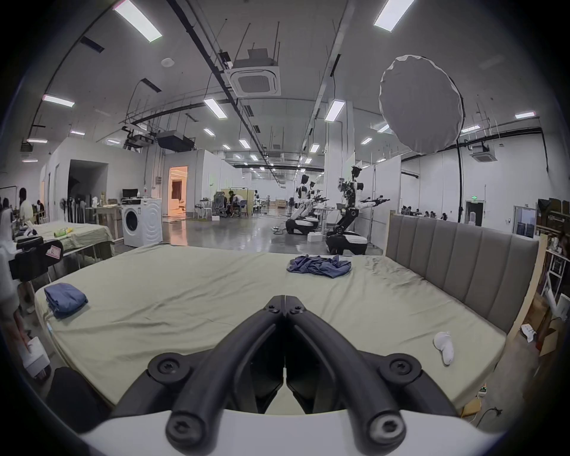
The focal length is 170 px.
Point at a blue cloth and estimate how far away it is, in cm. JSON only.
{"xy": [333, 268], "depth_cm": 86.2}
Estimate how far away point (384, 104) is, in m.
1.08
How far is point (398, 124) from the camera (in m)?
1.07
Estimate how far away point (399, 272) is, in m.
0.84
